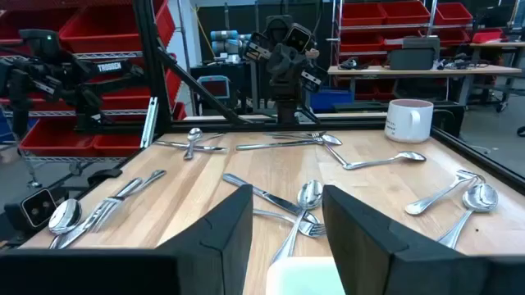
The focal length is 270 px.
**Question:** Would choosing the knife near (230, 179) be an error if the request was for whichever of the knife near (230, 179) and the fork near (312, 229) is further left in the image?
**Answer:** no

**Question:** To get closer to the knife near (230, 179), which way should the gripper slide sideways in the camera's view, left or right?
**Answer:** left

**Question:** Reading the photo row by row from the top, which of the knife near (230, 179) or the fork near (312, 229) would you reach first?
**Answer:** the knife

